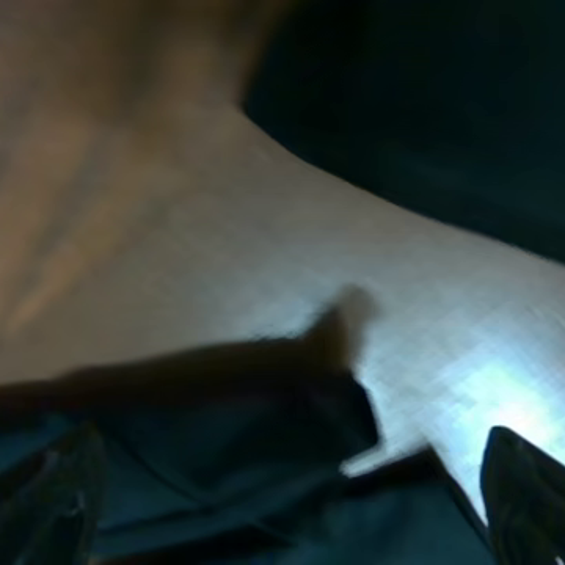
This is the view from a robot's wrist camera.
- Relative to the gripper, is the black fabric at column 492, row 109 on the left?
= nope
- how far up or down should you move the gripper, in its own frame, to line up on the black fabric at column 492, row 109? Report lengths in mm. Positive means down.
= -58
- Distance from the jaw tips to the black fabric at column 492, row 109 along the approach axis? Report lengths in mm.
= 60
